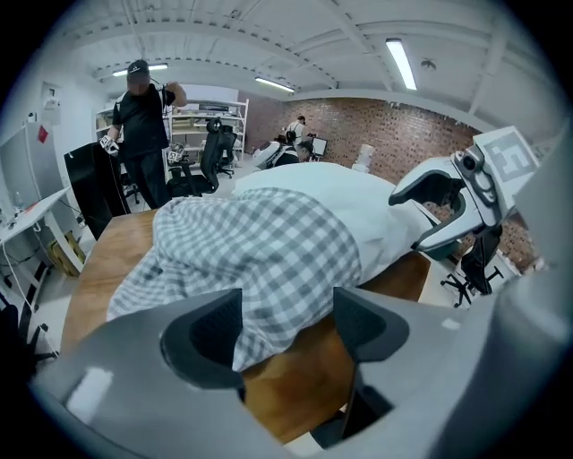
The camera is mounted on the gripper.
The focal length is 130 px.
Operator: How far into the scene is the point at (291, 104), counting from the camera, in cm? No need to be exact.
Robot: 355 cm
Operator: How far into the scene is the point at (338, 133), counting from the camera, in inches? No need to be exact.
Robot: 112 in
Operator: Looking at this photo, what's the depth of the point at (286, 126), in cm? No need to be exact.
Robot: 396 cm
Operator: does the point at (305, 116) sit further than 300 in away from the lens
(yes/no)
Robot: No
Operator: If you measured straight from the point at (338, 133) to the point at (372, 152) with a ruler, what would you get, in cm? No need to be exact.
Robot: 107 cm
